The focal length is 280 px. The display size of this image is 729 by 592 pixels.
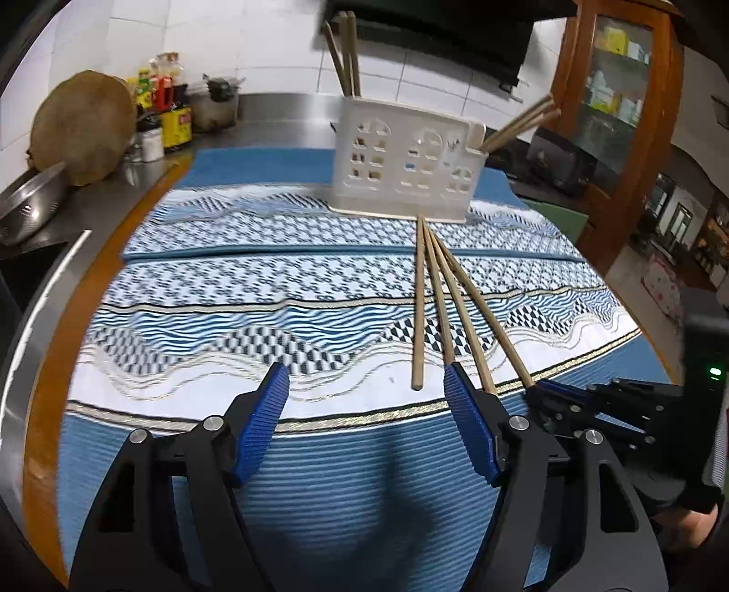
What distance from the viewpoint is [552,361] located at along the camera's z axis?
216mm

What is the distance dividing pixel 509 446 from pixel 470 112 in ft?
4.572

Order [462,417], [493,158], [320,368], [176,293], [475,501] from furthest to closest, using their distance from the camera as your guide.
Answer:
[493,158], [176,293], [320,368], [475,501], [462,417]

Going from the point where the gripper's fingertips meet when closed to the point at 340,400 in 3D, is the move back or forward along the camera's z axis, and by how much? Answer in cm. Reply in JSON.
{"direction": "forward", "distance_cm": 3.6}

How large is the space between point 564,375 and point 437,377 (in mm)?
133

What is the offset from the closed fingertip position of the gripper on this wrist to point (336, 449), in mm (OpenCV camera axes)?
(-17, 54, 14)

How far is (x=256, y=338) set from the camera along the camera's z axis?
0.188m

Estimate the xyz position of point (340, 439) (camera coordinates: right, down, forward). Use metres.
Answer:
(-0.016, 0.085, 0.149)

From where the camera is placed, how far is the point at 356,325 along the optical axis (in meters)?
0.213

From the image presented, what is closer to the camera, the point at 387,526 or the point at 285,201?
the point at 387,526

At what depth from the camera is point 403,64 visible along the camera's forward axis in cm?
84.8

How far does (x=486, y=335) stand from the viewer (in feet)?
0.747

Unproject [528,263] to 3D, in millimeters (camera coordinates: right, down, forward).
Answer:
(216, -42, 332)

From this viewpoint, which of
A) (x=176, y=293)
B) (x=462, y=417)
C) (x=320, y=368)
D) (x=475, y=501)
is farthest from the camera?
(x=176, y=293)

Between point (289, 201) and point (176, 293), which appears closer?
point (176, 293)

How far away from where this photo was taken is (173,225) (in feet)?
0.870

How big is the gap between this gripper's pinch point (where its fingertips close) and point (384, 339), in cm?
7.8

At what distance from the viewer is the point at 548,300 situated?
0.280 metres

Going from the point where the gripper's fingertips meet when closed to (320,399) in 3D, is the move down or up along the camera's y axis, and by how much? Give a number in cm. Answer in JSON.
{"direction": "down", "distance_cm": 3.0}

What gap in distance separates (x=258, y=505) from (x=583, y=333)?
0.345 m

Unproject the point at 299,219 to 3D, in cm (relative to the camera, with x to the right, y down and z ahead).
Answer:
(-7.9, -8.7, 31.0)

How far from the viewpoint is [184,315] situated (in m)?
0.188

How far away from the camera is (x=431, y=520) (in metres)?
0.117

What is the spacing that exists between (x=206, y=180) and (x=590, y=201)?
1.418 metres

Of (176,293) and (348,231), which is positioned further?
(348,231)

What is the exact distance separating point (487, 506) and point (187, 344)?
229 mm

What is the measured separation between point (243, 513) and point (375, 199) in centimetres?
33.0
